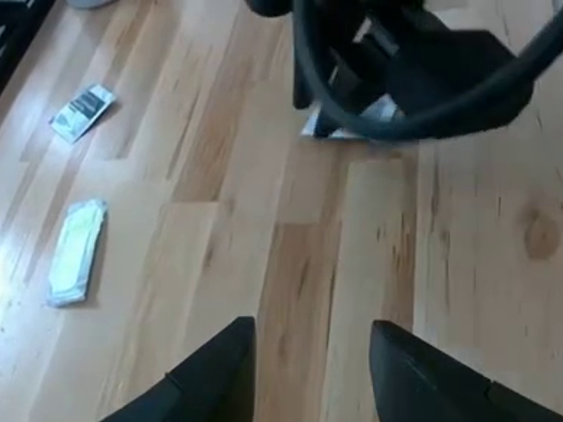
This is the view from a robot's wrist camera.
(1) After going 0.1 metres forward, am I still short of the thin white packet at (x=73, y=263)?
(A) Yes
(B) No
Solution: (A)
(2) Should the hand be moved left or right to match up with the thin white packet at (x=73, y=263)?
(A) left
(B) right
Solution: (A)
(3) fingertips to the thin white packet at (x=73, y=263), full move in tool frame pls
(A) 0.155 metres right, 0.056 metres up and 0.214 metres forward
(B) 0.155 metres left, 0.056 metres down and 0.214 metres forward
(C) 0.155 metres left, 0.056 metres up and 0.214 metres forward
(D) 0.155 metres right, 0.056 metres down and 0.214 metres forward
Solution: (B)
